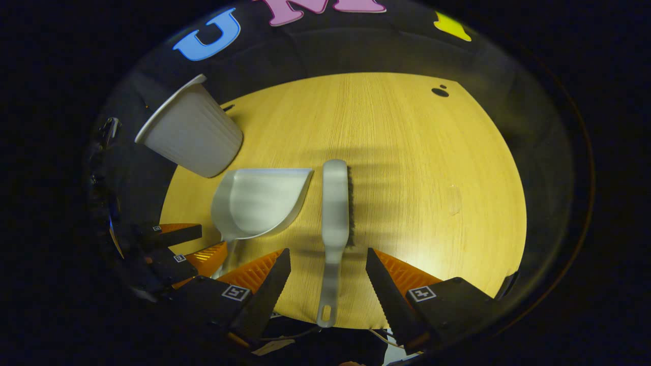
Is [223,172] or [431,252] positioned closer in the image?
[431,252]

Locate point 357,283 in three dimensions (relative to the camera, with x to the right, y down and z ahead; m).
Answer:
(0.047, 0.165, 0.200)

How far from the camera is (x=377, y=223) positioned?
229 millimetres

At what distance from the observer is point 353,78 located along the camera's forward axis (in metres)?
0.386

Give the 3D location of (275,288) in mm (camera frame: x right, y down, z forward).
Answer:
(-37, 84, 92)

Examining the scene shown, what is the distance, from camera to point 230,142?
1.066 feet

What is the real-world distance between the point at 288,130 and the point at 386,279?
0.363 m

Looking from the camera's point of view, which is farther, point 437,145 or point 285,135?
point 285,135

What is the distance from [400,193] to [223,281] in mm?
253

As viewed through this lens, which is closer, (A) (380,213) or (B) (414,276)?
(B) (414,276)

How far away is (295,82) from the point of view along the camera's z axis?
0.445m

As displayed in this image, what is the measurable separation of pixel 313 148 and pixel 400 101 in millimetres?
253

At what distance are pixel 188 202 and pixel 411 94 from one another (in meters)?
0.709

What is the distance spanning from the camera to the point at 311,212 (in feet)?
0.856

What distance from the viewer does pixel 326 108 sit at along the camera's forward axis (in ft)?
1.141

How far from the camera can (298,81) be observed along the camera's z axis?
1.461ft

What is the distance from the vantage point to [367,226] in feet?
0.757

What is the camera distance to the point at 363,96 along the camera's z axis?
13.37 inches

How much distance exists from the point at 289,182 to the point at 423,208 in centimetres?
23.3

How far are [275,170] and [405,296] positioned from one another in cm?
30.0

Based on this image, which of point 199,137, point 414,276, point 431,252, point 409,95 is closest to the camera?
point 414,276

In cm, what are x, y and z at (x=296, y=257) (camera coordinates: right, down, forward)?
(-4.8, 13.0, 23.7)

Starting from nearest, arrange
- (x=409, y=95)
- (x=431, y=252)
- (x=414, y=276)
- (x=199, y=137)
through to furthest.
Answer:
(x=414, y=276) → (x=431, y=252) → (x=199, y=137) → (x=409, y=95)
